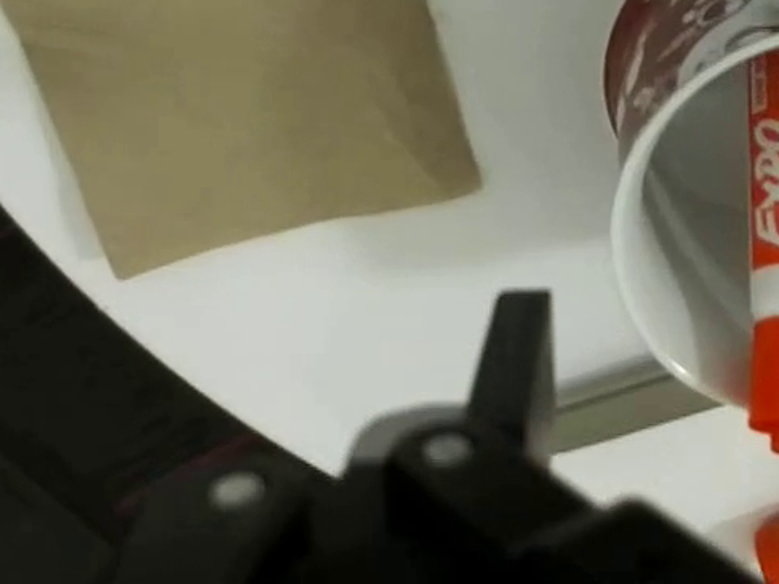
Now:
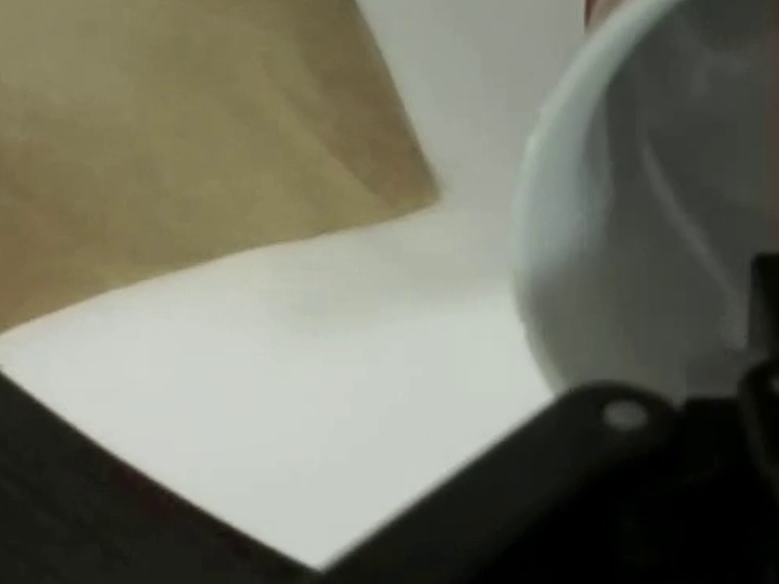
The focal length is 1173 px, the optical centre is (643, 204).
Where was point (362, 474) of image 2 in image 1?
[391, 400]
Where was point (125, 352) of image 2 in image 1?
[214, 298]
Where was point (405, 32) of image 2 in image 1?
[472, 64]
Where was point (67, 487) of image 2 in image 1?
out of view
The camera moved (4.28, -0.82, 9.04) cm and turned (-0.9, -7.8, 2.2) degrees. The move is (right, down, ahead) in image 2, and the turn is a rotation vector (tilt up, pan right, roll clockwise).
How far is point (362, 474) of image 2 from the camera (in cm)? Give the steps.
Same point in image 1: (391, 400)
Lens distortion: small
Corrected for the turn = (391, 400) rotated by (0.9, 7.8, -2.2) degrees = (562, 384)
Disparity in x = 562 - 362 = 200 px
Pixels from centre = 562 - 643 = -81 px
Depth = (focal length · move right - pixels from centre · move ahead) / disparity = (1173 · 4.28 - (-81) · 9.04) / 200 = (5020.44 - (-732.24)) / 200 = 5752.68 / 200 = 28.8 cm
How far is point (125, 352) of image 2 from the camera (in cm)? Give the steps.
Same point in image 1: (214, 298)
Lens distortion: small
Corrected for the turn = (214, 298) rotated by (0.9, 7.8, -2.2) degrees = (391, 289)
Disparity in x = 391 - 125 = 266 px
Pixels from centre = 391 - 643 = -252 px
Depth = (focal length · move right - pixels from centre · move ahead) / disparity = (1173 · 4.28 - (-252) · 9.04) / 266 = (5020.44 - (-2278.08)) / 266 = 7298.52 / 266 = 27.4 cm
